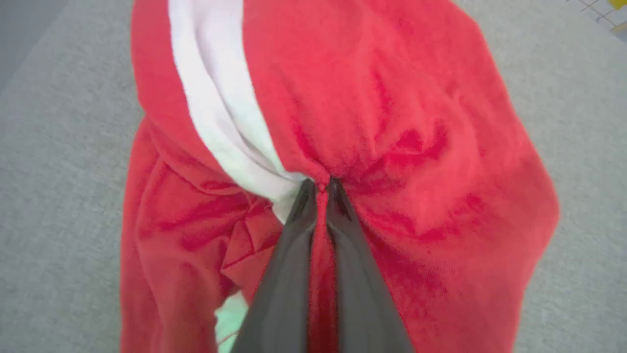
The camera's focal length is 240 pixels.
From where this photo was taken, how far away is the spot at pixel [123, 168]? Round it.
13 cm
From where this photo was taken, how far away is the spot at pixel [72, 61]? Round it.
14 cm
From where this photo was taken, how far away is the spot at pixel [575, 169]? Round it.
14 cm
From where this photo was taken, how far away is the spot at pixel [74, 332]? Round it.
11 cm
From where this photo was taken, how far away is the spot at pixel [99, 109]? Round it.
13 cm
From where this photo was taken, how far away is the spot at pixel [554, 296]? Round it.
12 cm
